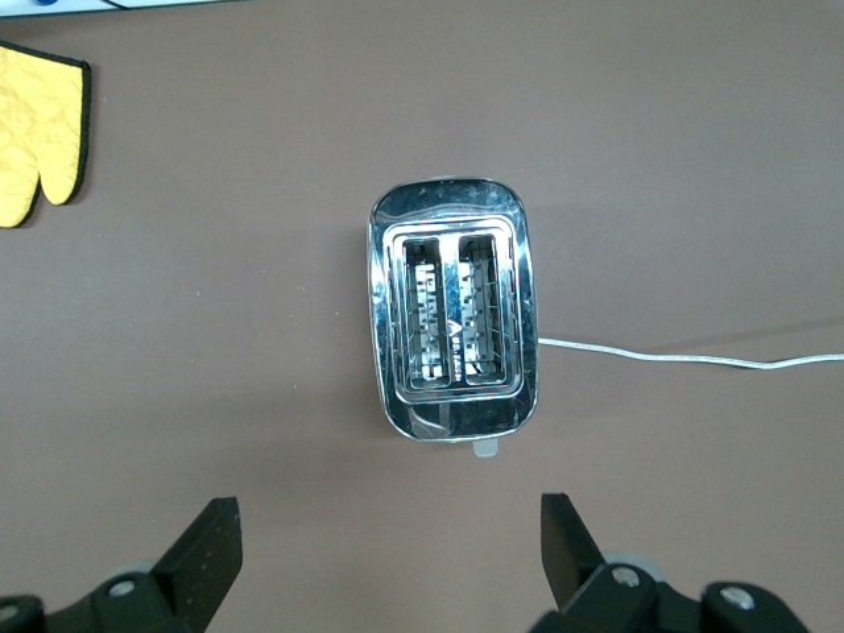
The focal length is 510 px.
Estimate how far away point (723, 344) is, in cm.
65.7
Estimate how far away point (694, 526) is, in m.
0.666
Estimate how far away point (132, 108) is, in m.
0.653
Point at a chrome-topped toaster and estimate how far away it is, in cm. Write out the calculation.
Position in the image: (454, 310)
Edges: (444, 178), (461, 441)
Apparent size = √((461 - 444)² + (441 - 178)²) = 264 px
True size ≈ 24.7 cm
Depth = focal length · true size / apparent size = 510 · 24.7 / 264 = 47.7 cm
